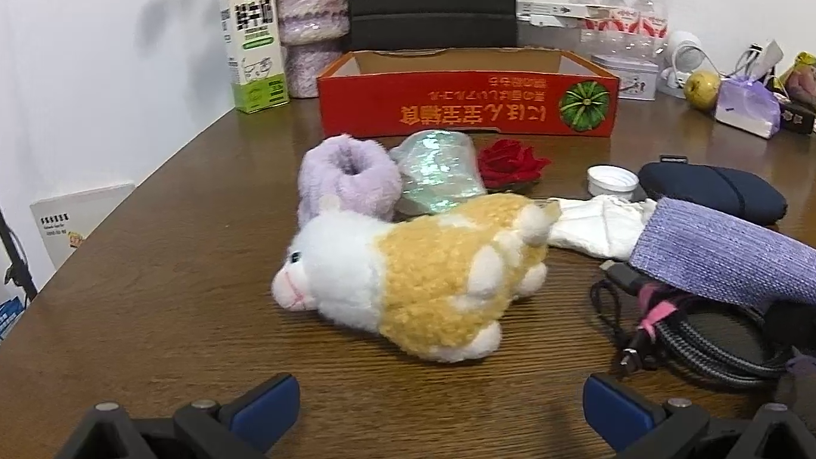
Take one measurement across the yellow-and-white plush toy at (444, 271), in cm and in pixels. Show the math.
Physical span ≈ 12.4 cm
Opposite edges: (293, 240), (536, 290)
Apparent span = √((536 - 293)² + (290 - 240)²) = 248 px
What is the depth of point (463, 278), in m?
0.170
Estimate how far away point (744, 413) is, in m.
0.165
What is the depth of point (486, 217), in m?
0.206
